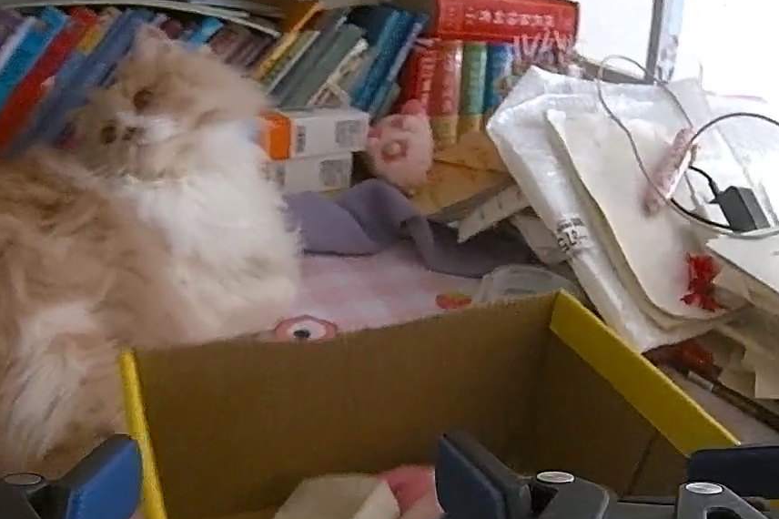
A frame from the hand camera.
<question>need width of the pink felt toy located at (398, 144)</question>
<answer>6.8 centimeters</answer>
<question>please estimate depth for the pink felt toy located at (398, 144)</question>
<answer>67.0 centimeters</answer>
